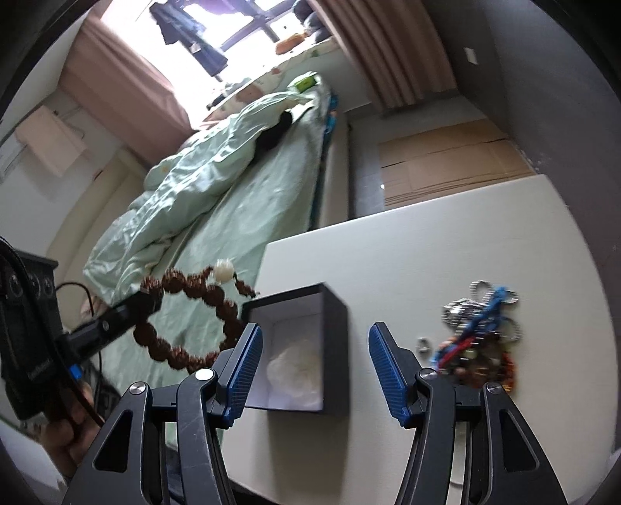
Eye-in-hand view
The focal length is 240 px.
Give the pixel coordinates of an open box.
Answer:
(310, 338)
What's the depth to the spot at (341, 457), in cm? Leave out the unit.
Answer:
16.6
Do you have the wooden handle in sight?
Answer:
No
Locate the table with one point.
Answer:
(427, 252)
